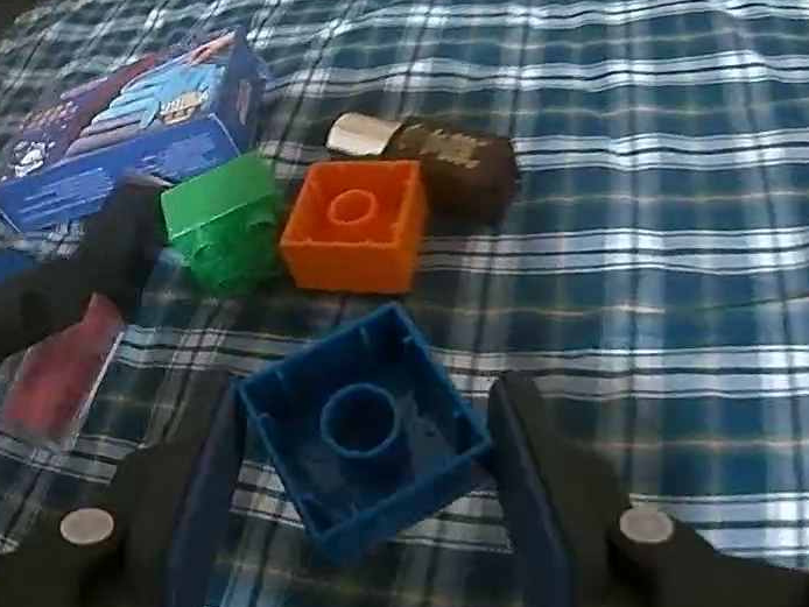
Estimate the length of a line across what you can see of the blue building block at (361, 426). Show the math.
Actual span ≈ 3.5 cm
Opposite edges: (311, 342), (419, 522)
Apparent span = √((419 - 311)² + (522 - 342)²) = 210 px
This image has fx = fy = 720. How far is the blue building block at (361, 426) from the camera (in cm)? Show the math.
Depth = focal length · actual span / apparent span = 720 · 3.5 / 210 = 12.0 cm
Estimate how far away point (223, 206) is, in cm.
19.3
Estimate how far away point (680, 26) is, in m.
0.235
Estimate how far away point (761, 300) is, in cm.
15.8
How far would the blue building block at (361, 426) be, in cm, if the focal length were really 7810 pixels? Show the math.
Depth = focal length · actual span / apparent span = 7810 · 3.5 / 210 = 130.2 cm
